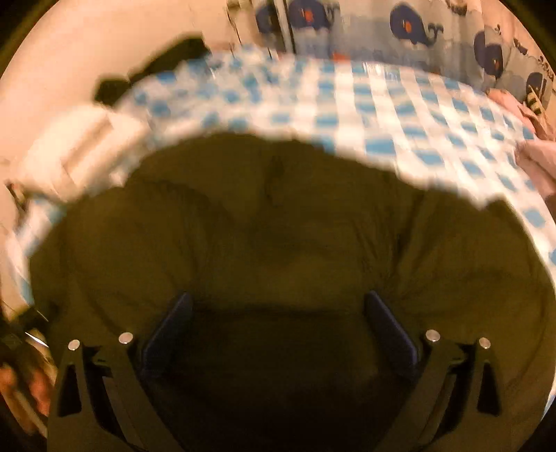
| the surface at x=196, y=81 vs the surface at x=127, y=112 closest | surface at x=127, y=112 |
| the surface at x=231, y=59 depth from viewpoint (m) | 0.561 |
| the surface at x=176, y=87 z distance from camera (m) | 0.482 |
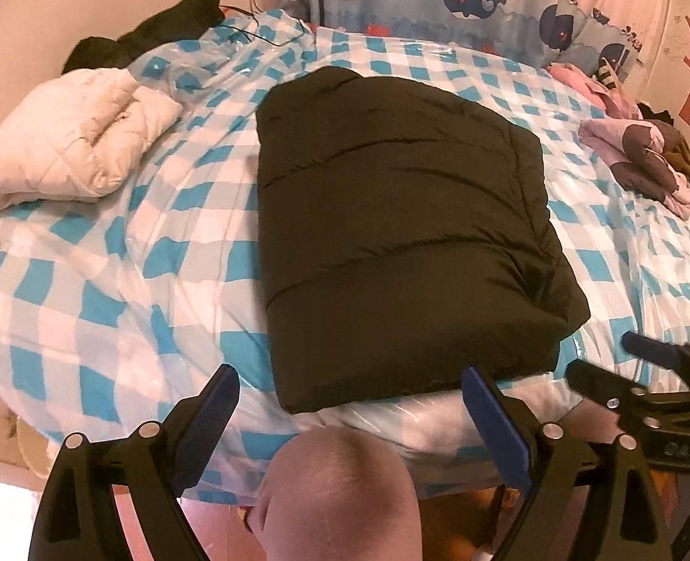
| the surface at x=394, y=522 vs the surface at x=264, y=318 closest | surface at x=394, y=522 |
| the surface at x=213, y=221 depth from viewpoint (m) | 0.337 |
| the surface at x=354, y=447 z distance from camera (m) | 0.196 |
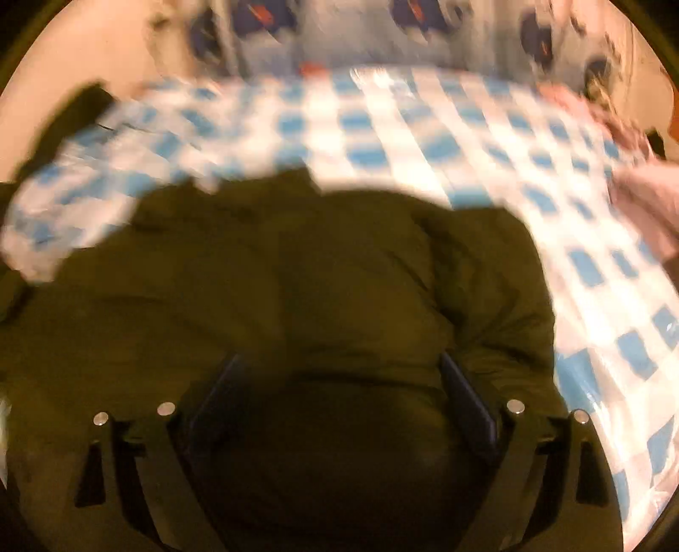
| the surface at x=365, y=119 vs the surface at x=495, y=150 closest | surface at x=495, y=150 |
| the surface at x=490, y=190 depth from viewpoint (m) | 0.247 |
| the surface at x=179, y=110 z distance from camera (m) | 0.366 |
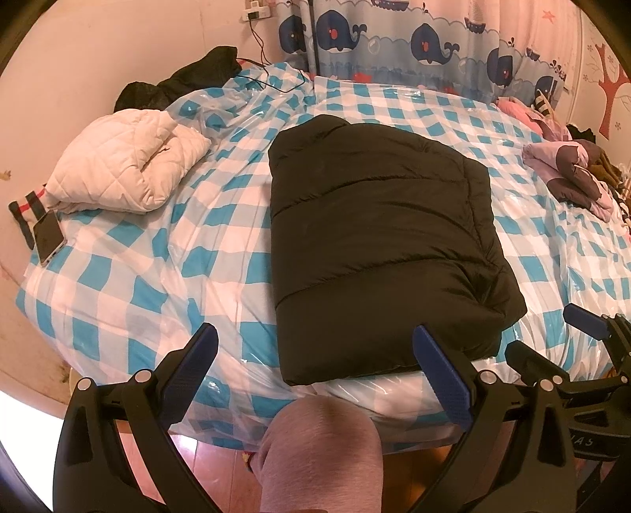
| the surface at x=433, y=222 vs the surface at x=236, y=165 closest | surface at x=433, y=222 |
| the surface at x=172, y=102 depth from viewpoint (m) | 0.517 |
| the surface at x=488, y=116 z distance from camera (m) | 0.643 |
